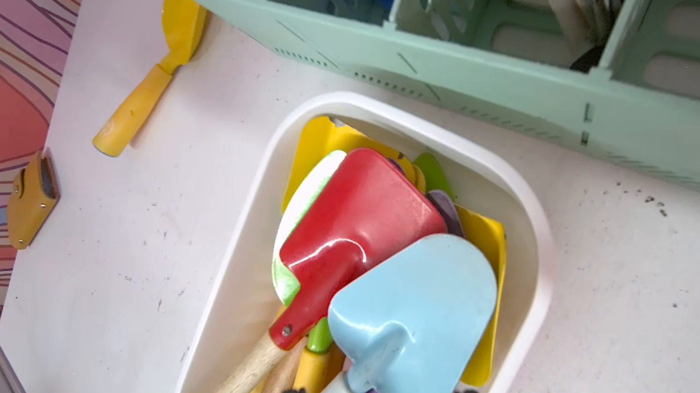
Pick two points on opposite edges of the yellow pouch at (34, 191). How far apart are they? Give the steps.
True size: about 11.0 cm
Edges: (8, 233), (51, 166)
Size in the image = sqrt((51 - 8)^2 + (233 - 166)^2) = 80 px
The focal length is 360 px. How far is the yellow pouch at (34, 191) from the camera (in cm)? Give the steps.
Depth = focal length * true size / size in the image = 360 * 11.0 / 80 = 49.5 cm
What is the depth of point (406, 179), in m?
0.178
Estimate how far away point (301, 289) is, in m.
0.212
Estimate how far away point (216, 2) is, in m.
0.217
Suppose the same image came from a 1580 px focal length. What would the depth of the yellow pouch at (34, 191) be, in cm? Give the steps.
Depth = focal length * true size / size in the image = 1580 * 11.0 / 80 = 217.2 cm
